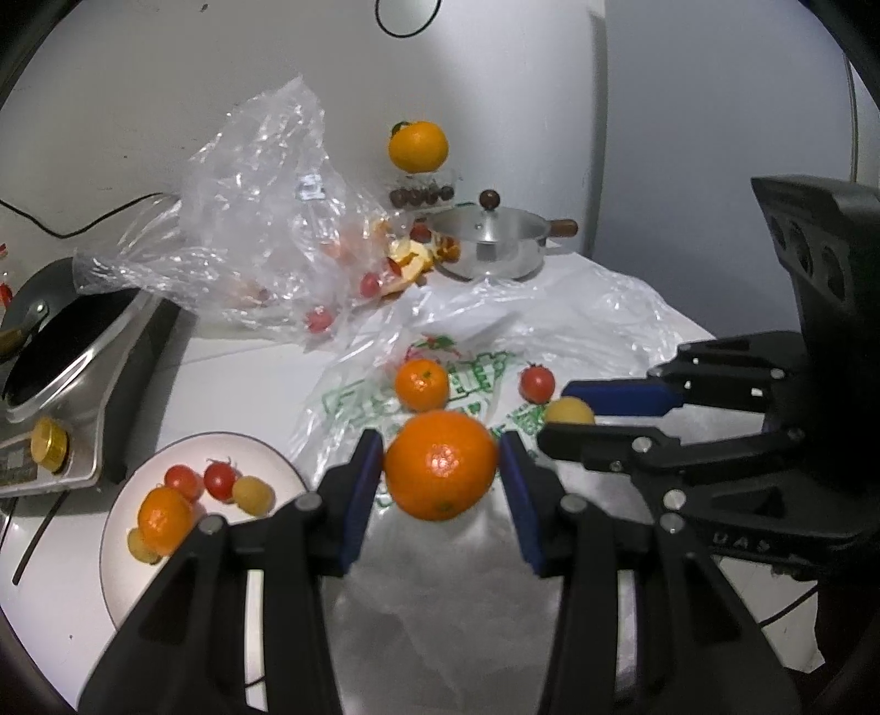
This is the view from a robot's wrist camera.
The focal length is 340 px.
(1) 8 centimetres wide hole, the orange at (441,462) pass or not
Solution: Yes
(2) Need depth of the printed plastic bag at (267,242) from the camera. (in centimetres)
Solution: Around 28.4 centimetres.
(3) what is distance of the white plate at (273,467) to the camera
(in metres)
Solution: Its depth is about 0.184 metres.
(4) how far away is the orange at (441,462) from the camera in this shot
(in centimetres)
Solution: The orange at (441,462) sits about 10.6 centimetres away.
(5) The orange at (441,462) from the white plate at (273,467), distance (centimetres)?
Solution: Around 13.5 centimetres, point to point.
